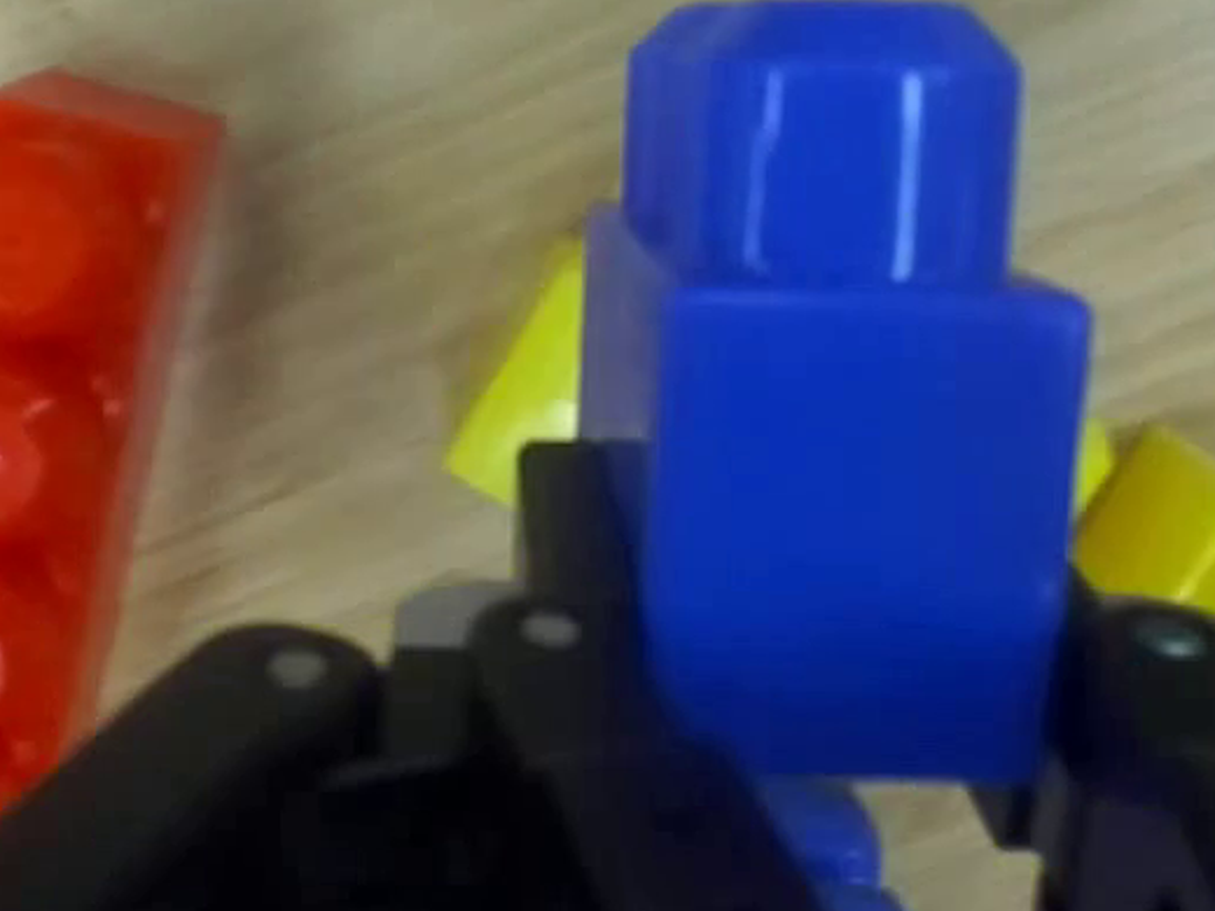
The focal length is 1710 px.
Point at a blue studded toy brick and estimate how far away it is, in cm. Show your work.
Location: (828, 358)
Opposite edges: (816, 775), (853, 0)
Apparent size = √((853 − 816)² + (775 − 0)²) = 776 px
True size ≈ 6.1 cm
Depth = focal length × true size ÷ apparent size = 1710 × 6.1 ÷ 776 = 13.4 cm
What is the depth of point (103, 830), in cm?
10.1
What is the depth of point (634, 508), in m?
0.14
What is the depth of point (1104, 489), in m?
0.28
